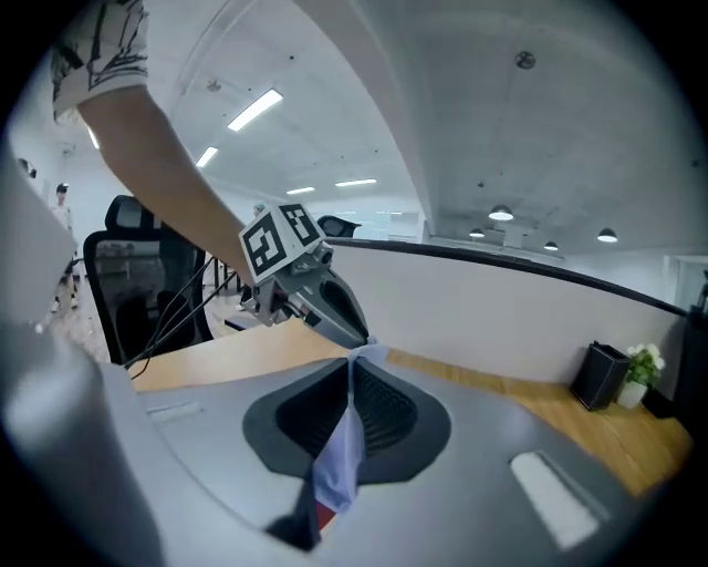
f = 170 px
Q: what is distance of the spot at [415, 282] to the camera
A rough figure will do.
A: 0.4 m.
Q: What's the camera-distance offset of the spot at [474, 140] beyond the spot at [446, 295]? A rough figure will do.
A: 1.8 m.
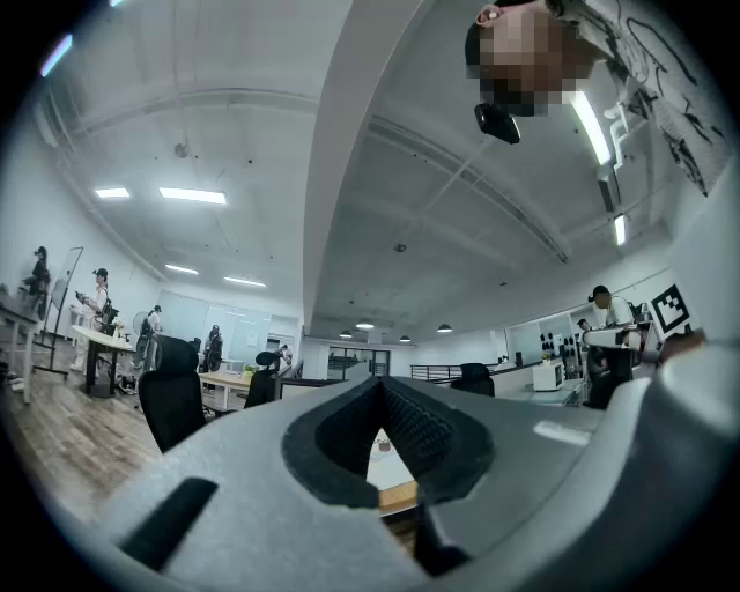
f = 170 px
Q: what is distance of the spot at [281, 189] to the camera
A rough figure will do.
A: 2.5 m.
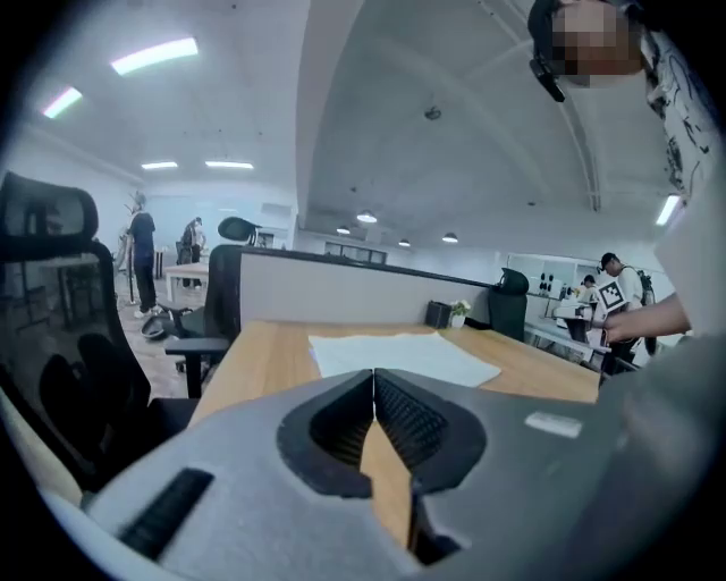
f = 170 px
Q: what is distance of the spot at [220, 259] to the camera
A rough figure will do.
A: 0.7 m.
